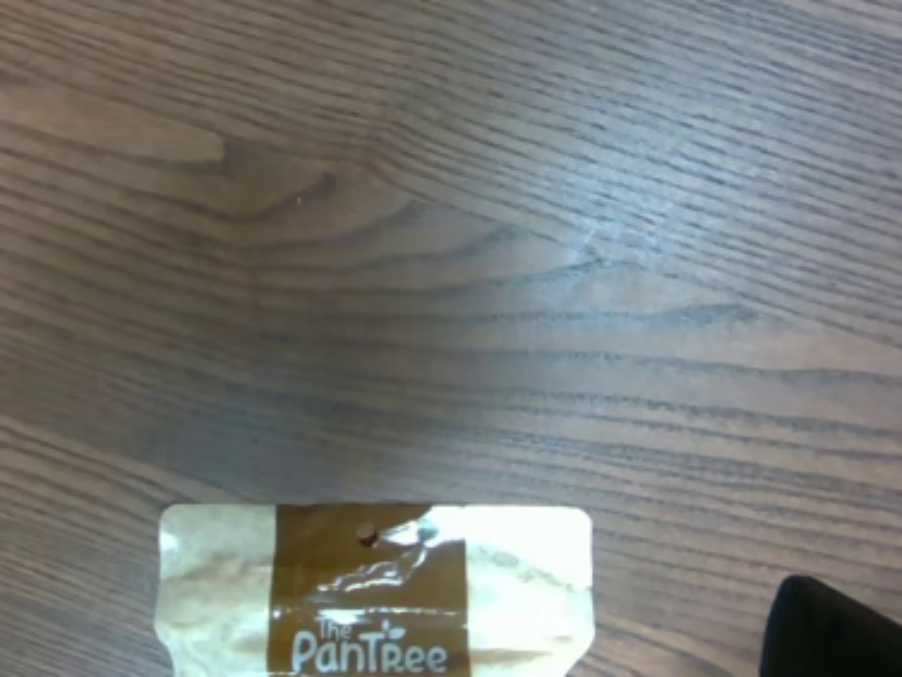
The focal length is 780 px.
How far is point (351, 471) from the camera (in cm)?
28.5
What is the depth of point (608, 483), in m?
0.276
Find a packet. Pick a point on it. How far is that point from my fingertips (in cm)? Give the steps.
Where the fingertips would meet: at (331, 621), depth: about 9.5 cm
Packet: at (375, 627), depth: about 27.1 cm
Forward = object depth - fingertip depth = 27.1 - 9.5 = 17.6 cm
Right of the fingertips: about 1.4 cm
Down from the fingertips: about 6.5 cm
Total distance = sqrt(forward^2 + right^2 + down^2) = sqrt(17.6^2 + 1.4^2 + 6.5^2) = 18.8 cm
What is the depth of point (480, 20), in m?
0.253
